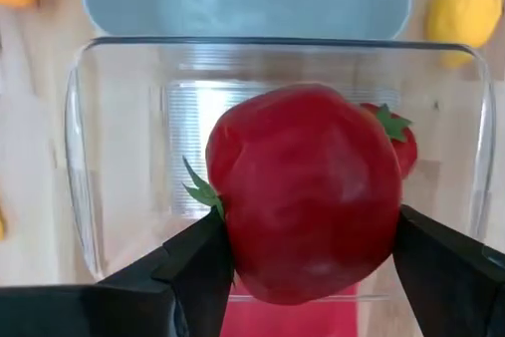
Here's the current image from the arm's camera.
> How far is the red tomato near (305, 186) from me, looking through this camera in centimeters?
8.2 cm.
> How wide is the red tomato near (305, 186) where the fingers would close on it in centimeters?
5.1 cm.
